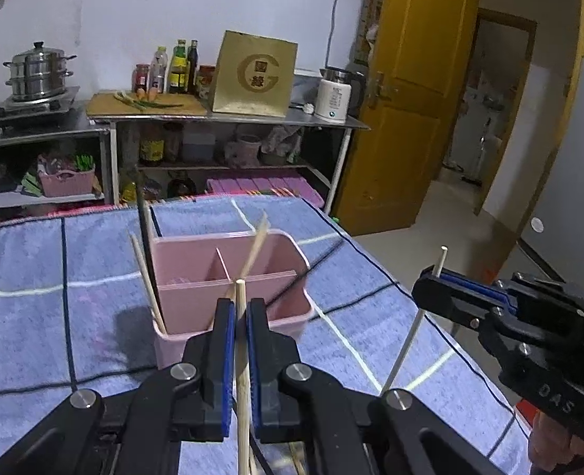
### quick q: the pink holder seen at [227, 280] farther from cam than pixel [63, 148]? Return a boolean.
false

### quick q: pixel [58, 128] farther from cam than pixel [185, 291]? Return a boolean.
true

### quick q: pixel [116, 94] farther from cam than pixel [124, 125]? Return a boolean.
false

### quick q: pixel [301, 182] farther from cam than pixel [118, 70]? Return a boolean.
true

